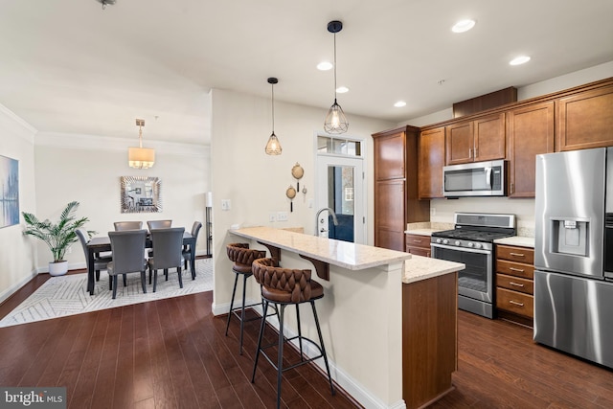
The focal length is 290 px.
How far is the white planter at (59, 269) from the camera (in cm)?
520.3
